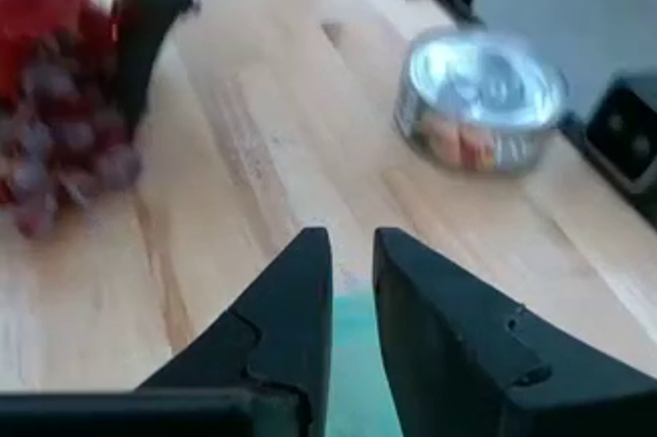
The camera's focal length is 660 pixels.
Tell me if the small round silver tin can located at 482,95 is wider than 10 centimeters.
No.
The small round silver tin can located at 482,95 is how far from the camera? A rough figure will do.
0.33 meters.
